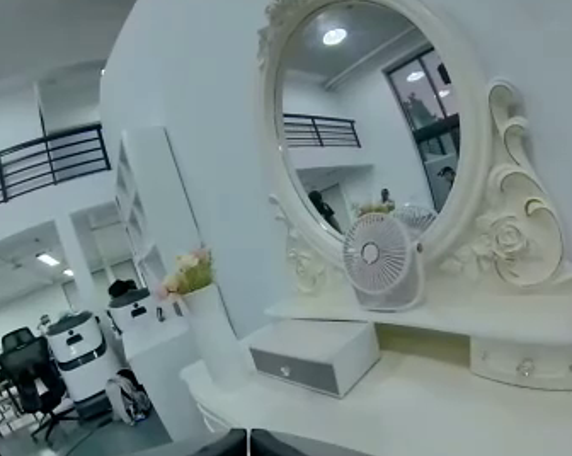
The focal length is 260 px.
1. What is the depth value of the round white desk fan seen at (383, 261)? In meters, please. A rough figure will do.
0.46 meters
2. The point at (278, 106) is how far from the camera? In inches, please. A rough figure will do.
28 inches
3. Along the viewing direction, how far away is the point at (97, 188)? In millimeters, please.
3018 millimeters
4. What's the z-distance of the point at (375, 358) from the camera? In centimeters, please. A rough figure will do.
44 centimeters
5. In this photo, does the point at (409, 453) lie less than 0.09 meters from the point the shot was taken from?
no
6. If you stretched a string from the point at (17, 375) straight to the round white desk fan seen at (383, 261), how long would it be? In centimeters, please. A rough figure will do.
289 centimeters
